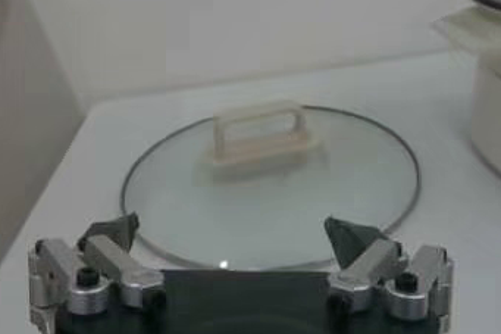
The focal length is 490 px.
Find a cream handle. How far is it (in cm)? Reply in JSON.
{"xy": [244, 150], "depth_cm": 45.8}
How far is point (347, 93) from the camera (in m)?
0.601
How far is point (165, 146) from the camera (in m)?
0.540
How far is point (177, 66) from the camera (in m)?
0.698
